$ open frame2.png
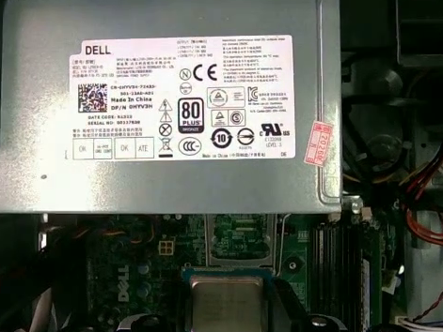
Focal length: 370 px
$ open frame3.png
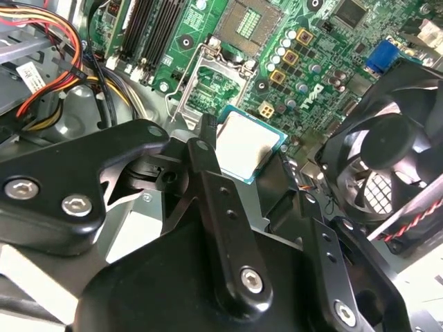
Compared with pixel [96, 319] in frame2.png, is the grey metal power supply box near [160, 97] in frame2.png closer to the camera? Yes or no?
yes
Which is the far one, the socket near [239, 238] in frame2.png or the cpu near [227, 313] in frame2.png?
the socket
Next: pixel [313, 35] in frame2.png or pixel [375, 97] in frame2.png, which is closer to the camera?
pixel [313, 35] in frame2.png
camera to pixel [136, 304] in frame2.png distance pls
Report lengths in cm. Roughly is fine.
27 cm
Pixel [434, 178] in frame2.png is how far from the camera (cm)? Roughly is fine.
28 cm
